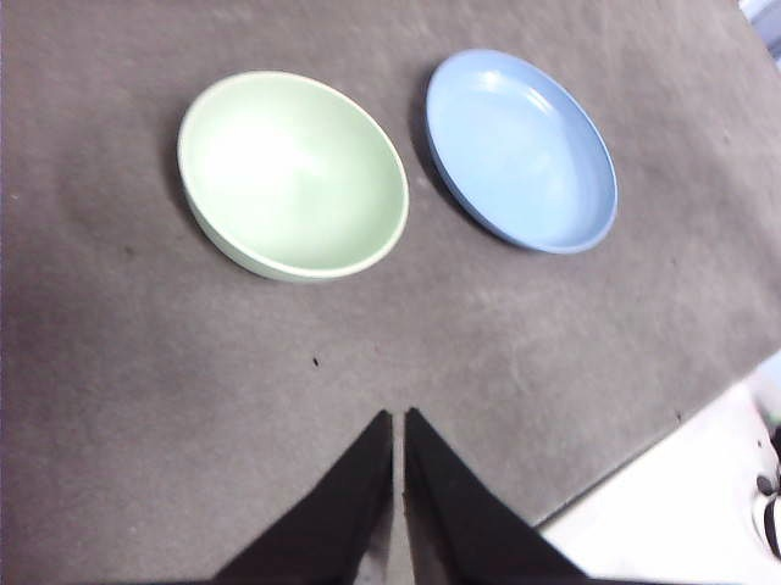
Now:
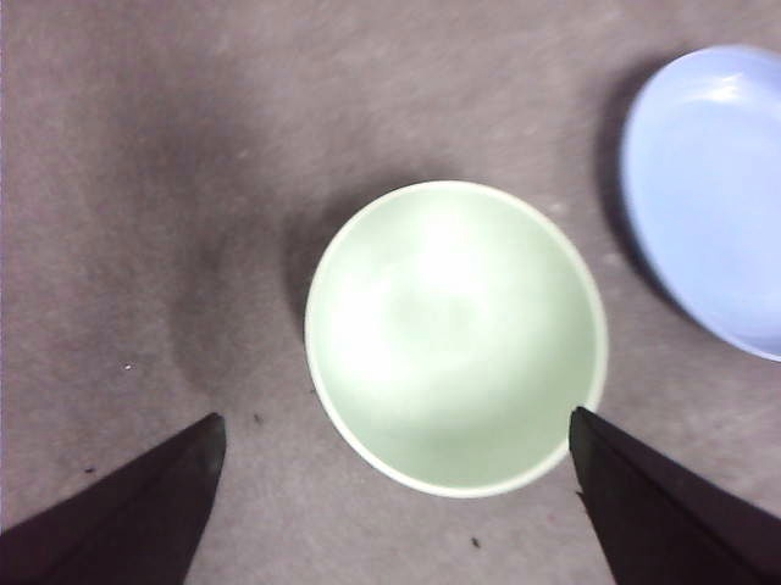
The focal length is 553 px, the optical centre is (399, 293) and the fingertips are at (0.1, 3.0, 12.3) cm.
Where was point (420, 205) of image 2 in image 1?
[277, 92]
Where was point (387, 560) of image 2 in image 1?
[239, 367]
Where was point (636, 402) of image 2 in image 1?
[440, 278]
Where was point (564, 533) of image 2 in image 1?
[386, 360]
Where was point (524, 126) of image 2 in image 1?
[357, 84]
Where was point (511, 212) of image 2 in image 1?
[344, 108]
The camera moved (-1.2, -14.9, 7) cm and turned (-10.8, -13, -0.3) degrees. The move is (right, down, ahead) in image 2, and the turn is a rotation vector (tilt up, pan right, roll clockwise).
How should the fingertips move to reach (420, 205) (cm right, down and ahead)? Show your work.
Match in image 1: (277, 92)
Lens distortion: small
Corrected for the turn = (277, 92) rotated by (10.8, 13, 0.3) degrees = (401, -30)
Shift in y = -30 - 205 = -235 px
Pixels from centre = -30 - 293 = -323 px
Depth = (focal length * move down - pixels from centre * move ahead) / shift = (553 * (-14.9) - (-323) * 7) / (-235) = (-8239.7 - (-2261)) / (-235) = -5978.7 / (-235) = 25.4 cm
Right of the camera = (x - centre x) * depth / focal length = (420 - 399) * 25.4 / 553 = 1.0 cm
Down from the camera = (y - centre y) * depth / focal length = (205 - 293) * 25.4 / 553 = -4.0 cm
Offset = (right, down, depth) - fingertips = (1.0, -4.0, 25.4) - (0.1, 3.0, 12.3) = (0.9, -7.0, 13.1) cm
Between the fingers? no
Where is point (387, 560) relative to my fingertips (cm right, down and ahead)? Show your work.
Match in image 1: (239, 367)
Lens distortion: small
Corrected for the turn = (239, 367) rotated by (10.8, 13, 0.3) degrees = (370, 261)
Shift in y = 261 - 560 = -299 px
Pixels from centre = 261 - 293 = -32 px
Depth = (focal length * move down - pixels from centre * move ahead) / shift = (553 * (-14.9) - (-32) * 7) / (-299) = (-8239.7 - (-224)) / (-299) = -8015.7 / (-299) = 26.8 cm
Right of the camera = (x - centre x) * depth / focal length = (387 - 399) * 26.8 / 553 = -0.6 cm
Down from the camera = (y - centre y) * depth / focal length = (560 - 293) * 26.8 / 553 = 12.9 cm
Offset = (right, down, depth) - fingertips = (-0.6, 12.9, 26.8) - (0.1, 3.0, 12.3) = (-0.7, 9.9, 14.5) cm
Between the fingers? no
